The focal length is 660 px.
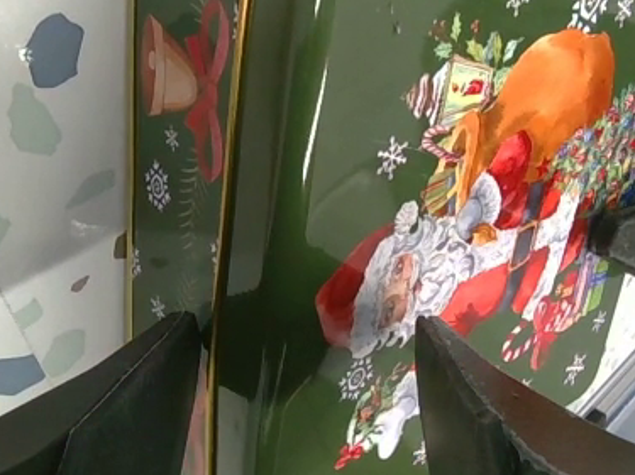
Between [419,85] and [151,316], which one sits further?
[151,316]

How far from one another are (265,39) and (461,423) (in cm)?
7.1

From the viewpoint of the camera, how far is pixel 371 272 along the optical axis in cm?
14.3

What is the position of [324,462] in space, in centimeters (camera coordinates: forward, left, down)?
(15.9, -0.2, 5.4)

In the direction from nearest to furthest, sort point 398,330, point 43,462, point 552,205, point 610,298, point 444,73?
point 43,462
point 444,73
point 398,330
point 552,205
point 610,298

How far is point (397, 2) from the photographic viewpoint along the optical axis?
0.12 m

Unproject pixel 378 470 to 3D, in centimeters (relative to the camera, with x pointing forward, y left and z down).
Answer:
(17.8, -1.7, 6.3)

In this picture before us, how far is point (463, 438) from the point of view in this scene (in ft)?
0.31

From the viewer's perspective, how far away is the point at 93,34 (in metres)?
0.14

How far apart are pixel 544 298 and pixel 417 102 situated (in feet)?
0.33

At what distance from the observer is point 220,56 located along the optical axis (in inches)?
4.85

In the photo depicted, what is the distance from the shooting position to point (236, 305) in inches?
5.30

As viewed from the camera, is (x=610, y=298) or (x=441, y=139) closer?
(x=441, y=139)

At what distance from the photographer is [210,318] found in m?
0.14

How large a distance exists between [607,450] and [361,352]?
0.08 metres

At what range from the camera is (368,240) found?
13.7 centimetres

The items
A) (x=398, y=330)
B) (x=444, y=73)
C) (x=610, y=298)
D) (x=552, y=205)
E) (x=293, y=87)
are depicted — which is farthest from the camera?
(x=610, y=298)

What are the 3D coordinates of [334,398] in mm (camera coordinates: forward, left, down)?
(152, -4, 37)

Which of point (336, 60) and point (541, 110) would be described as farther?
point (541, 110)

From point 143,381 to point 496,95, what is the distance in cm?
9.7

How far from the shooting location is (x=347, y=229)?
13.2cm

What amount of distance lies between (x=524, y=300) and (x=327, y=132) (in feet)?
0.34

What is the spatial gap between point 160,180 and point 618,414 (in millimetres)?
559
